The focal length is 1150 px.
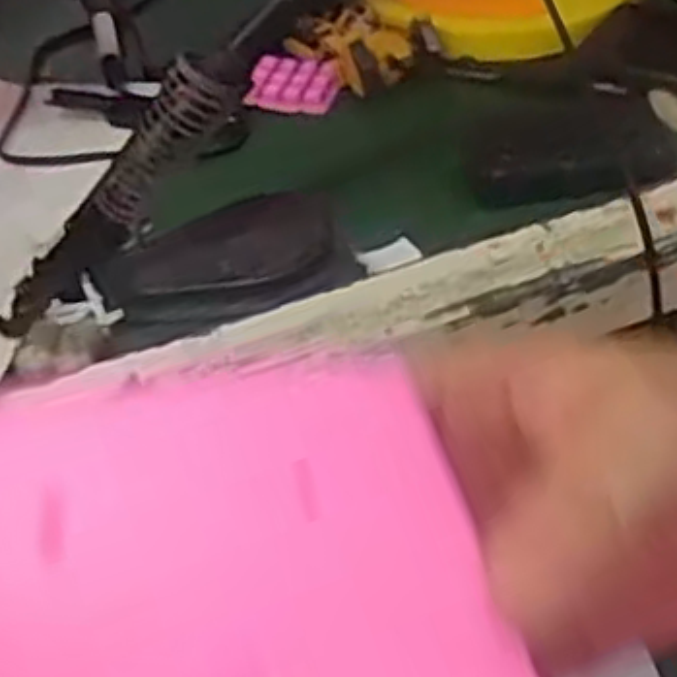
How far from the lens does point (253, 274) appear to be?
0.573 m

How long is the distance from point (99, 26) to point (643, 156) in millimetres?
389

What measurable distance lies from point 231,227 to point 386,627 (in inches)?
16.70

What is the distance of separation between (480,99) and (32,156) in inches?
10.41

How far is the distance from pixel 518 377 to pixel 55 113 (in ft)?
1.698

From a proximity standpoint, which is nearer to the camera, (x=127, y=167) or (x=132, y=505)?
(x=132, y=505)

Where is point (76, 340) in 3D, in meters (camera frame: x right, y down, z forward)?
(-0.121, 0.000, 0.554)

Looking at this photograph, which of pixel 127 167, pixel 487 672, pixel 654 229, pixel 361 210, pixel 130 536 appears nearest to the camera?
pixel 130 536

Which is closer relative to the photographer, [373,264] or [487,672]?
[487,672]

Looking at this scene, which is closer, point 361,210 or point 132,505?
point 132,505

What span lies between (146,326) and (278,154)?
0.139 meters

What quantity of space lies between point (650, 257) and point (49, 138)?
364 mm

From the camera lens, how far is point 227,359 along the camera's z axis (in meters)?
0.529

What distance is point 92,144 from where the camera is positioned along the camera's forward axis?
68.8 cm

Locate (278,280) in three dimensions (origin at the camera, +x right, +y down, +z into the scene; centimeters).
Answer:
(-2.9, -2.9, 56.7)

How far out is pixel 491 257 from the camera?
0.553 meters

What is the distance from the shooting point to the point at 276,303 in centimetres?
55.8

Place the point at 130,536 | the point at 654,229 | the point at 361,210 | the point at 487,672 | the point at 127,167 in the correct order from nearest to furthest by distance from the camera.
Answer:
the point at 130,536 → the point at 487,672 → the point at 654,229 → the point at 361,210 → the point at 127,167

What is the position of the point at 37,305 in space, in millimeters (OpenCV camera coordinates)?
(-144, -17, 574)

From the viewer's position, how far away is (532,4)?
703 millimetres

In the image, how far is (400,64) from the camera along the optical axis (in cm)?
68.4

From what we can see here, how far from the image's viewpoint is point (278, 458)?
7.60 inches

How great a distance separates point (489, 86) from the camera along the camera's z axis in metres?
0.673
